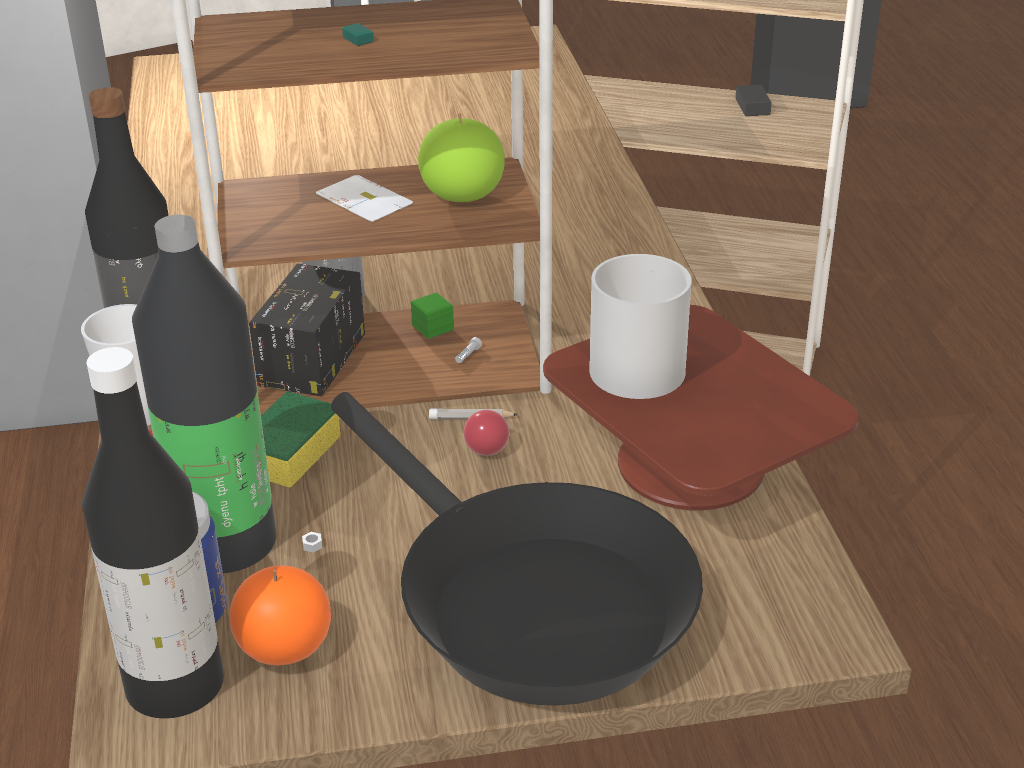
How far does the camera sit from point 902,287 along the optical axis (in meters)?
3.148

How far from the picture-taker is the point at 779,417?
127.6cm

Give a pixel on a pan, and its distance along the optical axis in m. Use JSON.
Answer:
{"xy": [540, 581], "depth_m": 1.229}

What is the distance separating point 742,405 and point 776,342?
170.1 centimetres

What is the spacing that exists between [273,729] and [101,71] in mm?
1918

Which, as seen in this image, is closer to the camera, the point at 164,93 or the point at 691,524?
the point at 691,524

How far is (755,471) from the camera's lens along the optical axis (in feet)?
3.986

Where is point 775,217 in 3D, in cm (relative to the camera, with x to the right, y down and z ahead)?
(61.0, -38.6, 341.3)

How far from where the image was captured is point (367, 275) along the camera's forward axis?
65.16 inches

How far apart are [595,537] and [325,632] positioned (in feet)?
0.837

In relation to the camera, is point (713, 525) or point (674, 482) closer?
point (674, 482)

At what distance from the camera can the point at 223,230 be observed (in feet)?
4.530

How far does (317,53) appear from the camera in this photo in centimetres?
129.1

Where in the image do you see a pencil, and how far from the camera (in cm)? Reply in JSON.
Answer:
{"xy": [462, 413], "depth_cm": 142.0}

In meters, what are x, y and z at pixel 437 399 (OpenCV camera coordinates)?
(-0.073, 0.015, 1.451)

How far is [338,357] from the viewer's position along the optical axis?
4.849 feet

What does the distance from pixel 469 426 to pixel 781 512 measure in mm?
293

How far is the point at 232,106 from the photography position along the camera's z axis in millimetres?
2039

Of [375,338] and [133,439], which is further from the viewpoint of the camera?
[375,338]
